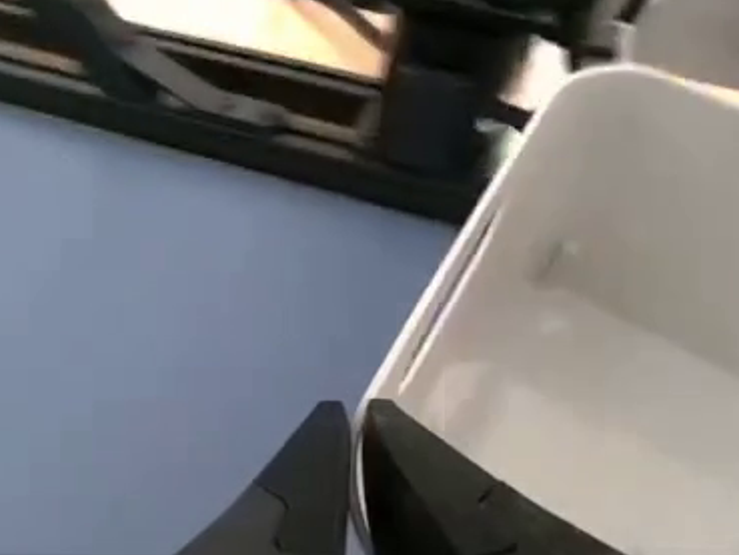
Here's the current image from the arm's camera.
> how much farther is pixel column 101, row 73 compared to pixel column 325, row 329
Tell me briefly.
Approximately 5.0 cm.
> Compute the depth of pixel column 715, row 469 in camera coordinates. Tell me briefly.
About 21.6 cm from the camera.
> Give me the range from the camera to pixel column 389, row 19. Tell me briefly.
I'd estimate 26.5 cm.
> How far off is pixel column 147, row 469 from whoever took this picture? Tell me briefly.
Looks like 19.5 cm.
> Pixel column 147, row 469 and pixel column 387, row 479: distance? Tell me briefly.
About 13.8 cm apart.
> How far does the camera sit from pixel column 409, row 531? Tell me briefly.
7.5 cm from the camera.
